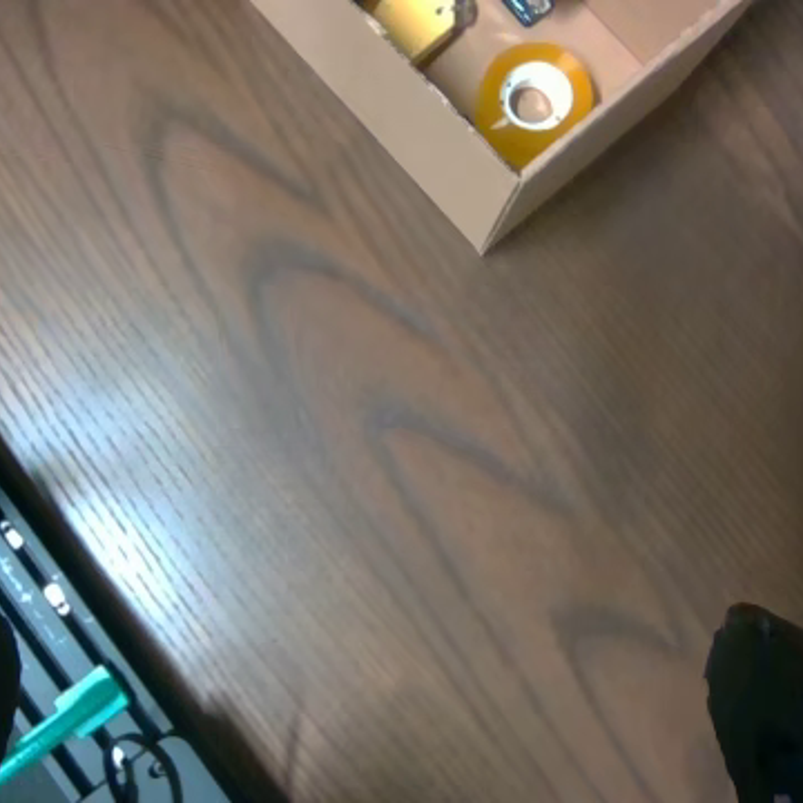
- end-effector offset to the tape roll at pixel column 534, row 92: right: 0.09m, up: 0.06m, forward: 0.32m
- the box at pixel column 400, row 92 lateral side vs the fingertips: right
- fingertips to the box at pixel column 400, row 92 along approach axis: 0.25m
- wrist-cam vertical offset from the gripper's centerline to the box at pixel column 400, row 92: up: 0.06m
